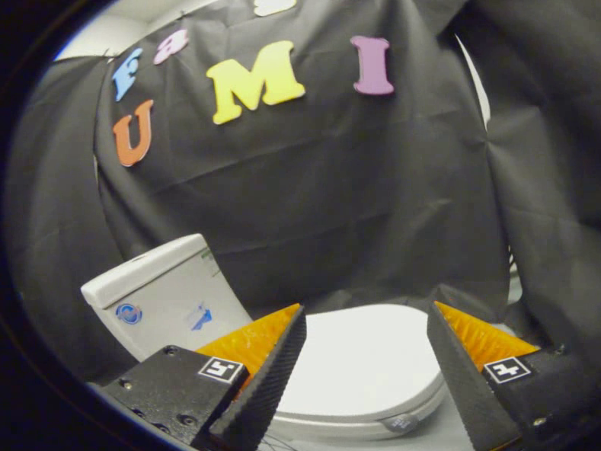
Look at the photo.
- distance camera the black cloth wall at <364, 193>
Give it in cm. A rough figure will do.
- 94 cm
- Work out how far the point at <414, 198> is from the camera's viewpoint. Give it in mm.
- 896 mm
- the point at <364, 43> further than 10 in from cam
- yes
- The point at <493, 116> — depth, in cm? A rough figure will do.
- 54 cm
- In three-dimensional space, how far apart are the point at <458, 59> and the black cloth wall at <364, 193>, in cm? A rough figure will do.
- 74 cm
